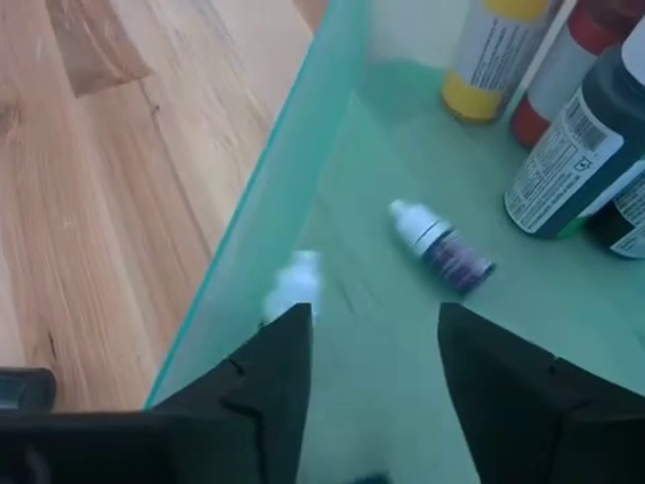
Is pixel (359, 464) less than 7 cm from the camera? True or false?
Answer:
false
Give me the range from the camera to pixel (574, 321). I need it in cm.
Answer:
17.4
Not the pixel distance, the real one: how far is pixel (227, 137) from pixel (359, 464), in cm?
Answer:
15.4
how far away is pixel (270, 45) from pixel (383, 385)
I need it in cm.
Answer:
18.9
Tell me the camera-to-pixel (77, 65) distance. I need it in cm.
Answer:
23.4
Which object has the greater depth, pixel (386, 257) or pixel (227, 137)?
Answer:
pixel (227, 137)
